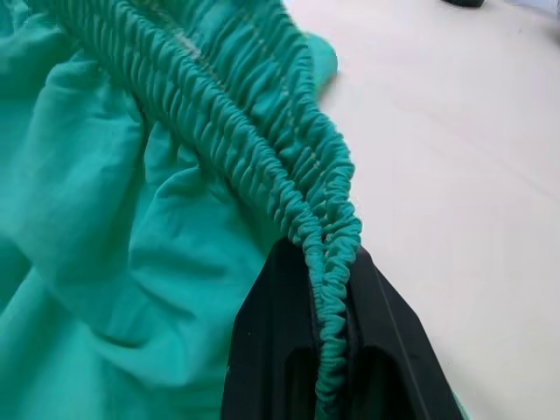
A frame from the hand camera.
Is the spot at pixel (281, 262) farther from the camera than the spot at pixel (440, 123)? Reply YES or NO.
NO
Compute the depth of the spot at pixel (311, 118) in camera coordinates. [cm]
8
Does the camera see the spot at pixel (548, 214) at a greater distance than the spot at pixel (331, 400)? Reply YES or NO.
YES
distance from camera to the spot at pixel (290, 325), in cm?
6
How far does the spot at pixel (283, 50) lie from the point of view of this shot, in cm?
8
